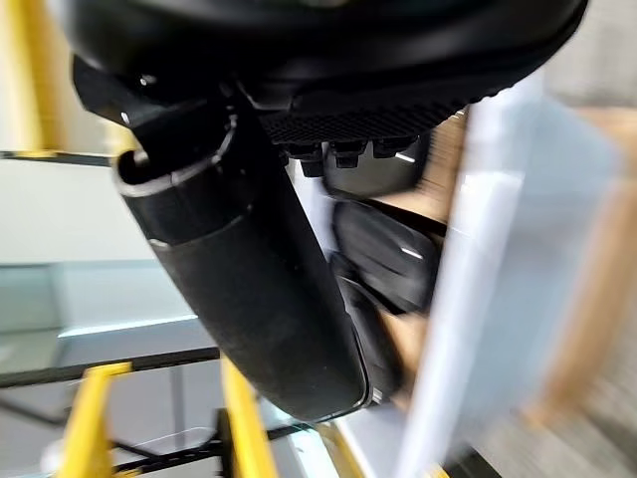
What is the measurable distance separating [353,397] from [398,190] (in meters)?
0.35

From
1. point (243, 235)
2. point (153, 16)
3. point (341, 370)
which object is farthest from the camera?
point (341, 370)

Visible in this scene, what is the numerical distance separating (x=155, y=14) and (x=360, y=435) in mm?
592

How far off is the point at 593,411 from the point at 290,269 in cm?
79.3

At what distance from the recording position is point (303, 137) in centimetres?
7.3

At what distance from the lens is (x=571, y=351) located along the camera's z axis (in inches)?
17.99

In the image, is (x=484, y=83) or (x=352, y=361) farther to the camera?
(x=352, y=361)

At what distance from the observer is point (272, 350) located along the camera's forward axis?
3.18 inches

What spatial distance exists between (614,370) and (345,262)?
50.6 cm

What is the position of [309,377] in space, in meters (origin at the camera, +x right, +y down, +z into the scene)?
(-0.003, 0.039, 0.090)

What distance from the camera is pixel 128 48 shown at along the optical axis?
45 mm

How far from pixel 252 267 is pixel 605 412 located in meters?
0.79

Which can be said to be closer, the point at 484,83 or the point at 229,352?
the point at 484,83

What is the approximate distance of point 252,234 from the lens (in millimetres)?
63

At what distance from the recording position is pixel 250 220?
0.06m

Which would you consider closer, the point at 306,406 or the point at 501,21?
the point at 501,21

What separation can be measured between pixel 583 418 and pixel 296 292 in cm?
80.7

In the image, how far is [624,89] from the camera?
1.729ft

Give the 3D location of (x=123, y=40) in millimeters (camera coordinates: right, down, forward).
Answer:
(-29, -30, 44)

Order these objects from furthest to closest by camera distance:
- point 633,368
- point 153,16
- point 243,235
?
point 633,368, point 243,235, point 153,16

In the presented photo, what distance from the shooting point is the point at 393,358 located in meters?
0.50

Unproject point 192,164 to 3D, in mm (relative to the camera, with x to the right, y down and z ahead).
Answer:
(-23, -15, 55)

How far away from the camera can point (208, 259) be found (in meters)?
0.06
